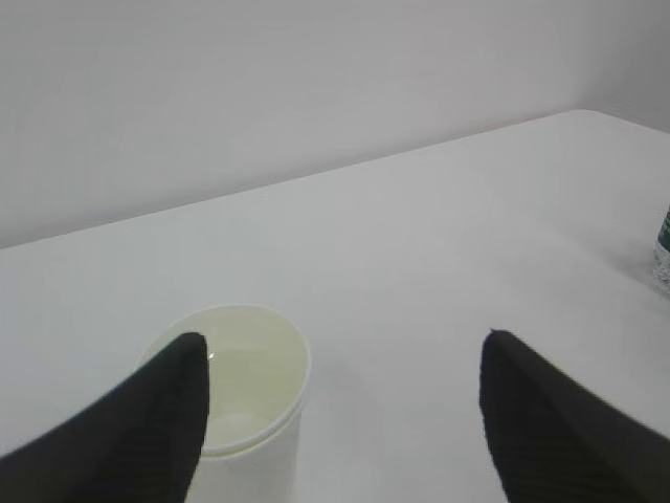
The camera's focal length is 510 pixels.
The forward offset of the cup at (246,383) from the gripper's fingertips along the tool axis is 10.7 centimeters.
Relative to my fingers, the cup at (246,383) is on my left.
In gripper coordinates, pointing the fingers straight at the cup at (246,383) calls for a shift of 4.6 centimeters left and 8.0 centimeters down.
